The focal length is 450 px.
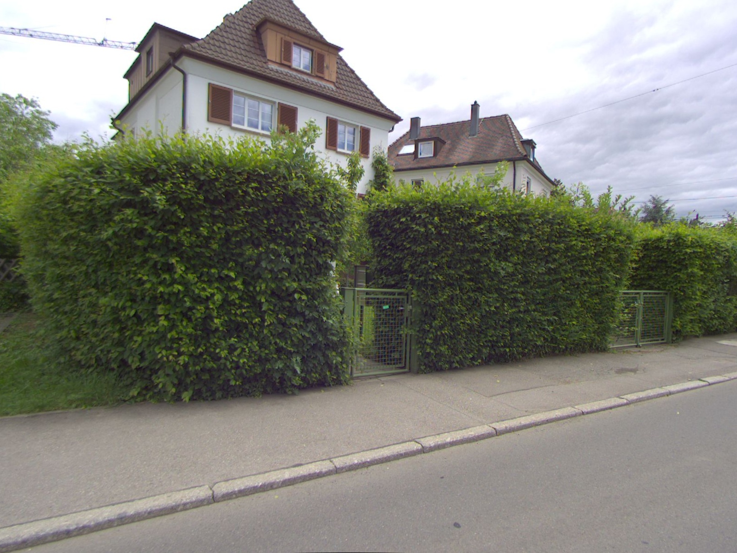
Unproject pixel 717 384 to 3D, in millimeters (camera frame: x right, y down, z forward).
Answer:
(5198, 1548, 6946)

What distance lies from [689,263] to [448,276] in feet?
24.2

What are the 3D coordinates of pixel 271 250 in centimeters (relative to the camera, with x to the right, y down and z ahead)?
(-111, -28, 513)

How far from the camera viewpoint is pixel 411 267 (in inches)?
261

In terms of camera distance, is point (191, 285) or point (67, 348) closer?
point (191, 285)

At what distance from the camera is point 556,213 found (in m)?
7.77

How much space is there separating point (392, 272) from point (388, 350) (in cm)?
115

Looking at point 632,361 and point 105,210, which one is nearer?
point 105,210

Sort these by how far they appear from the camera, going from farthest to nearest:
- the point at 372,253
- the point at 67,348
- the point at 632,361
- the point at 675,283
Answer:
the point at 675,283, the point at 632,361, the point at 372,253, the point at 67,348

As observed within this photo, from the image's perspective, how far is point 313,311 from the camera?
5.44 meters

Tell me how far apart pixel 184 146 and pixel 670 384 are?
7085 millimetres

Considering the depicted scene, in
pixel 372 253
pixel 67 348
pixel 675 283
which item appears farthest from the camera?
pixel 675 283

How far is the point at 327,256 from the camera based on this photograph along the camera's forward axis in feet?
18.8

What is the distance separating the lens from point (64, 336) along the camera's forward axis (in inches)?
213

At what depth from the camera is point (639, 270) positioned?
1124cm

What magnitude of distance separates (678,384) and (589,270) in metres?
2.43

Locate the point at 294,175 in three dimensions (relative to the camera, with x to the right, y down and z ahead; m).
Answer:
(-0.86, -1.12, 5.24)

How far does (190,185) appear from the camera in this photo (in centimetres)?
459

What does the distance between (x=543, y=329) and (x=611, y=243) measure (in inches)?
86.1

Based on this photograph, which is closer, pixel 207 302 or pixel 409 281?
pixel 207 302

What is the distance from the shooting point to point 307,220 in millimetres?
5322

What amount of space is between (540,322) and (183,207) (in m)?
5.89

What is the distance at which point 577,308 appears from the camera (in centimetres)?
848
